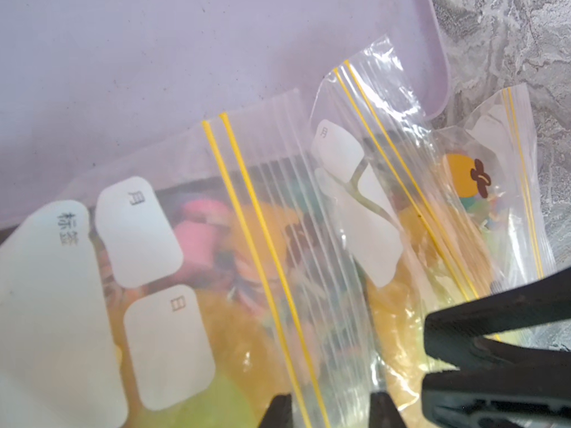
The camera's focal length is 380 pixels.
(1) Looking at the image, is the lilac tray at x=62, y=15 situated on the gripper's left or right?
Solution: left
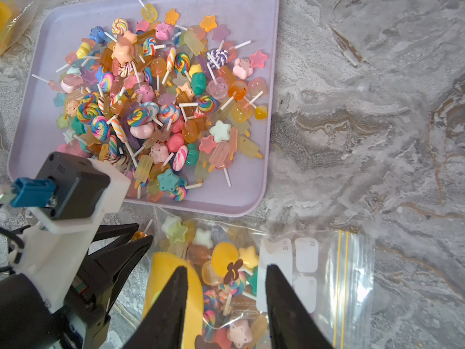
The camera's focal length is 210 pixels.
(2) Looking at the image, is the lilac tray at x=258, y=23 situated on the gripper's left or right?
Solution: right
